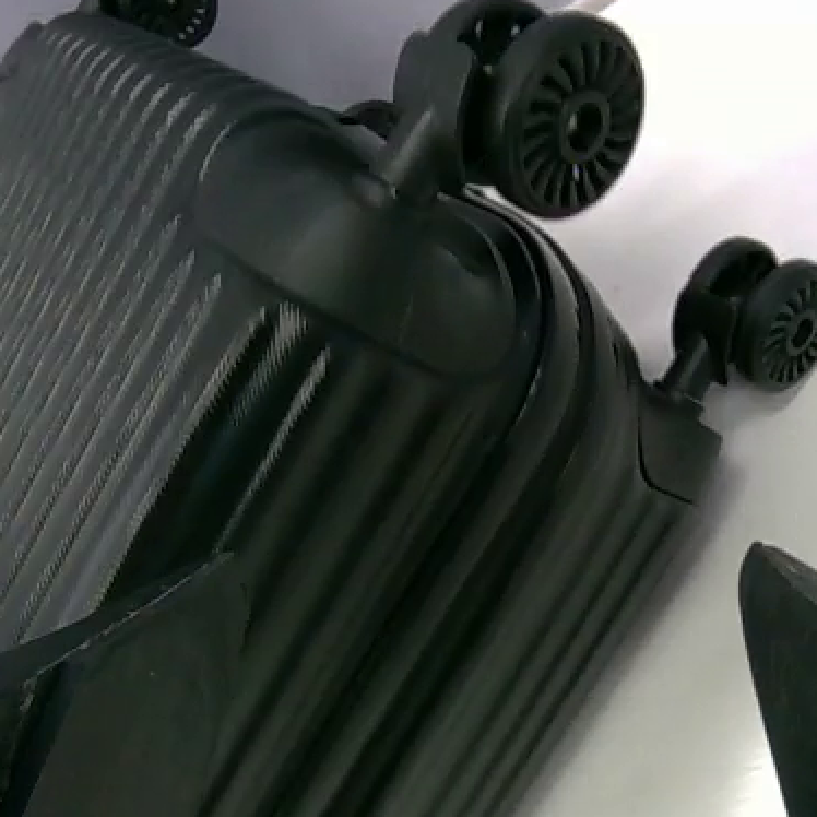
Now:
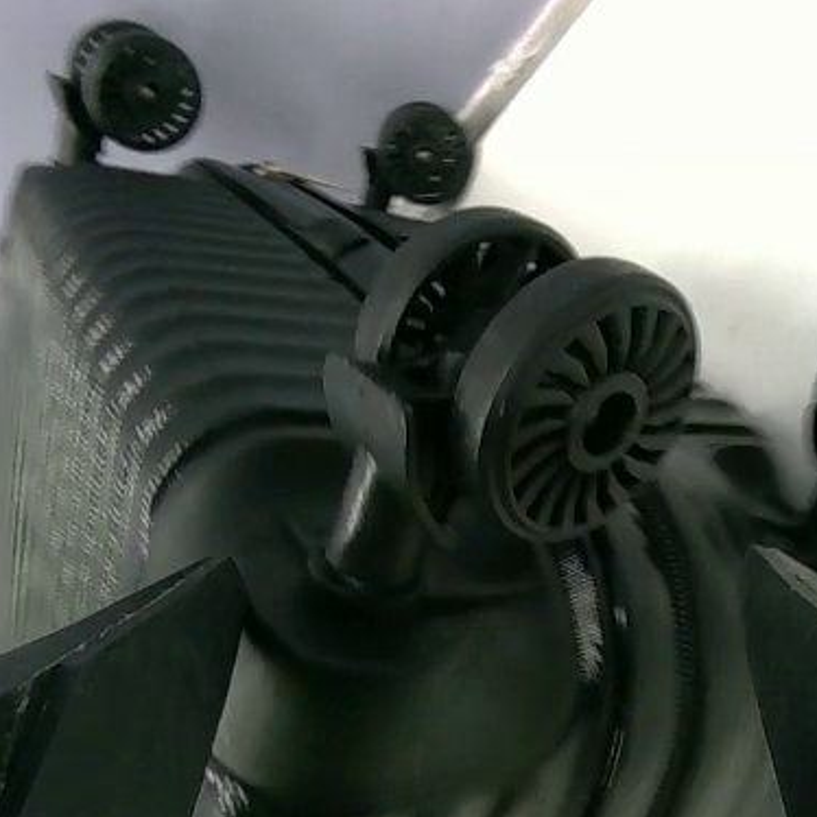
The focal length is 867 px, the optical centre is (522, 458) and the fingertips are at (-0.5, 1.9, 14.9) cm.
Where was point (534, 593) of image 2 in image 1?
[492, 272]
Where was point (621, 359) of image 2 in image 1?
[592, 77]
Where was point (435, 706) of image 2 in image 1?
[422, 290]
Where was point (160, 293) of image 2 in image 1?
[196, 63]
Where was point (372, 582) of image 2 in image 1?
[403, 196]
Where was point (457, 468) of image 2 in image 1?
[487, 131]
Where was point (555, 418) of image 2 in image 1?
[549, 113]
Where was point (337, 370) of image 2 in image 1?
[411, 51]
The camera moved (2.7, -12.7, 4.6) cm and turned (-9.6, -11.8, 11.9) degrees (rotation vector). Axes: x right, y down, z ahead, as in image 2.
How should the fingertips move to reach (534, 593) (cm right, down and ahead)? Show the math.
Match in image 1: (492, 272)
Lens distortion: small
With the camera's turn undone = (492, 272) rotated by (9.6, 11.8, -11.9) degrees = (618, 103)
Parallax in y = 103 − 593 = -490 px
Pixels from centre = 103 − 458 = -355 px
Depth = (focal length × move down − pixels from centre × move ahead) ÷ parallax = (867 × (-12.7) − (-355) × 4.6) ÷ (-490) = (-11010.9 − (-1633)) ÷ (-490) = -9377.9 ÷ (-490) = 19.1 cm
Right of the camera = (x − centre x) × depth ÷ focal length = (534 − 522) × 19.1 ÷ 867 = 0.3 cm
Down from the camera = (y − centre y) × depth ÷ focal length = (593 − 458) × 19.1 ÷ 867 = 3.0 cm
Offset = (right, down, depth) − fingertips = (0.3, 3.0, 19.1) − (-0.5, 1.9, 14.9) = (0.8, 1.1, 4.2) cm
Between the fingers? no
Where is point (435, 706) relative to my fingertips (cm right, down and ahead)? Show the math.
Match in image 1: (422, 290)
Lens distortion: small
With the camera's turn undone = (422, 290) rotated by (9.6, 11.8, -11.9) degrees = (550, 142)
Parallax in y = 142 − 706 = -564 px
Pixels from centre = 142 − 458 = -316 px
Depth = (focal length × move down − pixels from centre × move ahead) ÷ parallax = (867 × (-12.7) − (-316) × 4.6) ÷ (-564) = (-11010.9 − (-1453.6)) ÷ (-564) = -9557.3 ÷ (-564) = 16.9 cm
Right of the camera = (x − centre x) × depth ÷ focal length = (435 − 522) × 16.9 ÷ 867 = -1.7 cm
Down from the camera = (y − centre y) × depth ÷ focal length = (706 − 458) × 16.9 ÷ 867 = 4.8 cm
Offset = (right, down, depth) − fingertips = (-1.7, 4.8, 16.9) − (-0.5, 1.9, 14.9) = (-1.2, 2.9, 2.0) cm
Between the fingers? no
